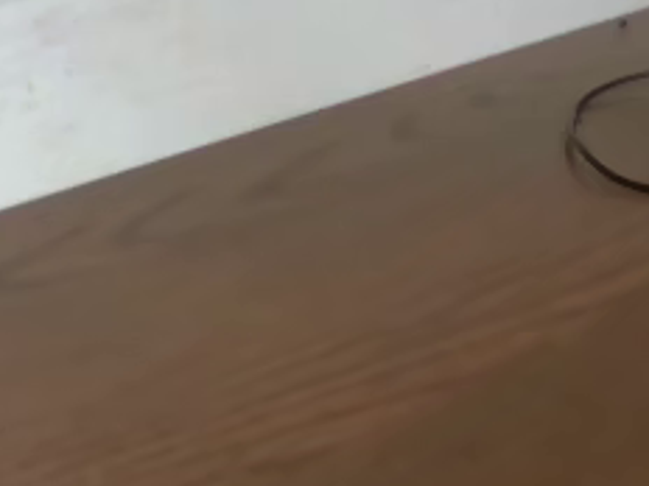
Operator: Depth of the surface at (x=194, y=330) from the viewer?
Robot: approx. 47cm
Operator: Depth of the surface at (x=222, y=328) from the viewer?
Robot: approx. 47cm
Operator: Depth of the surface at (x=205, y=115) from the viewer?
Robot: approx. 68cm
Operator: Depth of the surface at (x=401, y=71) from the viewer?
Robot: approx. 78cm
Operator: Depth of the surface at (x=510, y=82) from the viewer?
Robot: approx. 78cm
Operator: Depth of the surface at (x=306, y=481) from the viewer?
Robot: approx. 36cm
